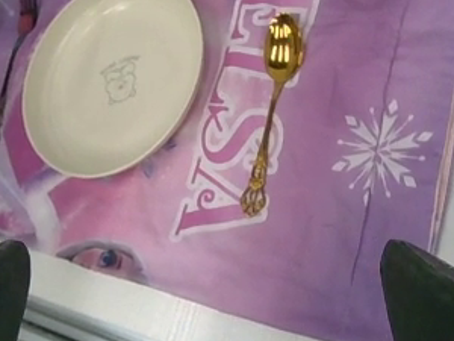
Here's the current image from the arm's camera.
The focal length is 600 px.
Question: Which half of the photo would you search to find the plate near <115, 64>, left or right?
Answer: left

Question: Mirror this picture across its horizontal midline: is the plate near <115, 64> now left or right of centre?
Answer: left

